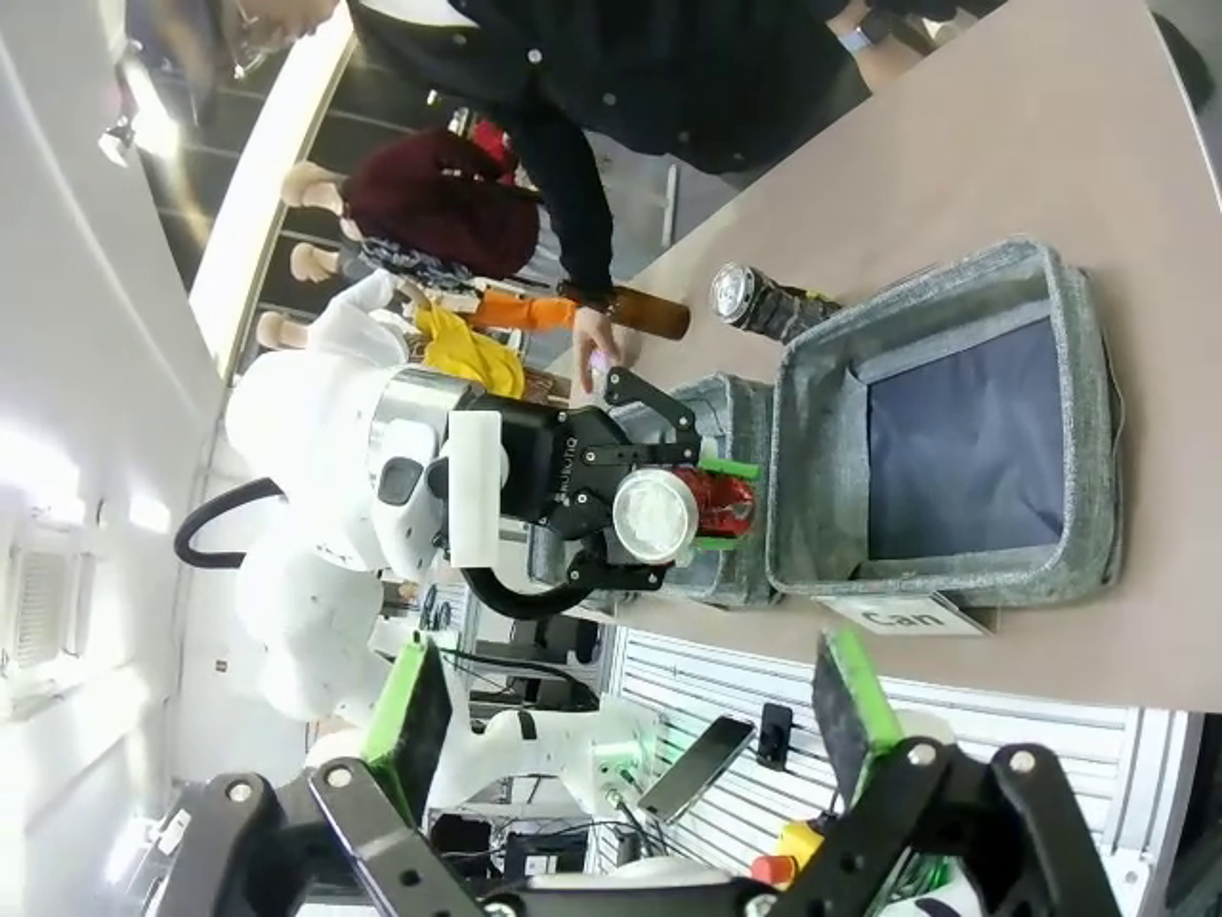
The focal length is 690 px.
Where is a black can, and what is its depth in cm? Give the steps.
Location: (749, 300)
Edge pixels: (760, 333), (780, 285)
Size in the image = √((780 − 760)² + (333 − 285)²) = 52 px
Actual size ≈ 4.8 cm
Distance = focal length × actual size / size in the image = 690 × 4.8 / 52 = 63.7 cm
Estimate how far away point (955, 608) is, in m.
0.42
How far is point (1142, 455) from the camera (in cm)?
34.2
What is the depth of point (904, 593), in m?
0.43
